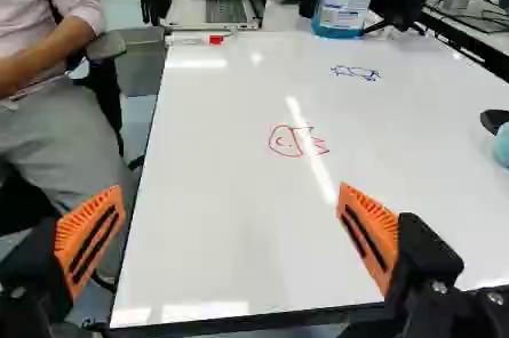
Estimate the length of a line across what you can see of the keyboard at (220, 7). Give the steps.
Real span: about 10.0 cm
Opposite edges: (205, 8), (243, 6)
Apparent span = sqrt((243 - 205)^2 + (8 - 6)^2) = 38 px
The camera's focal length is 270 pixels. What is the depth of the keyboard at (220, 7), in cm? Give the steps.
Depth = focal length * real span / apparent span = 270 * 10.0 / 38 = 71.1 cm
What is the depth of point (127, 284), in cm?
20.5
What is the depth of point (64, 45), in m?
0.619
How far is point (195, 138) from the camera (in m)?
0.340
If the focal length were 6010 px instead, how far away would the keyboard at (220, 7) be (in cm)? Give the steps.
Depth = focal length * real span / apparent span = 6010 * 10.0 / 38 = 1581.6 cm
